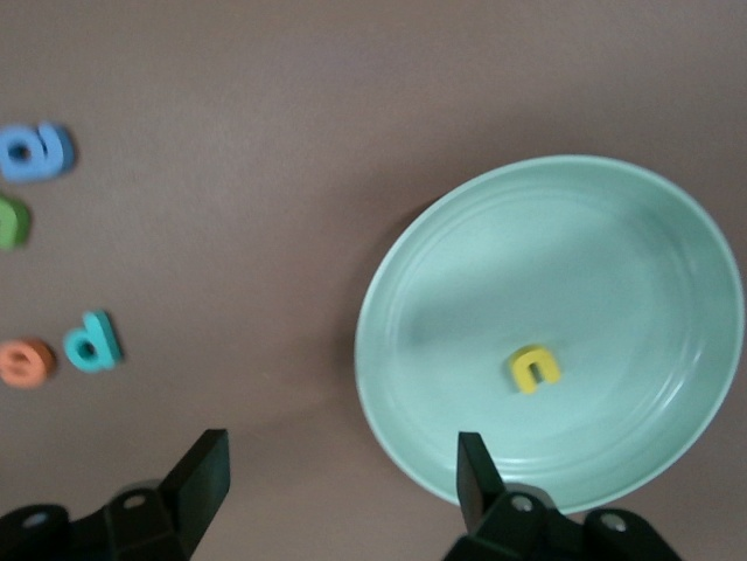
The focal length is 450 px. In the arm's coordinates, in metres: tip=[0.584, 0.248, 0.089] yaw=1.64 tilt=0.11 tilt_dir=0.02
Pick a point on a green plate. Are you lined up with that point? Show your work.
Green plate: pixel (560, 304)
Spot straight below the gripper: (354, 370)
Gap right in the image ≈ 0.112 m
Gap up in the image ≈ 0.027 m
Image right, in the arm's axes = (cos(yaw), sin(yaw)) = (cos(1.64), sin(1.64)) = (-0.069, 0.998)
Image up, in the arm's axes = (-sin(yaw), cos(yaw)) = (-0.998, -0.069)
Move = gap right * image right + gap up * image up = 0.112 * (-0.069, 0.998) + 0.027 * (-0.998, -0.069) = (-0.035, 0.110) m
New position = tip + move = (0.584, 0.248) + (-0.035, 0.110) = (0.549, 0.358) m
Length of the move = sqrt((-0.035)^2 + 0.110^2) = 0.115 m
Lined up (within 0.02 m)? 0.115 >= 0.02, so no
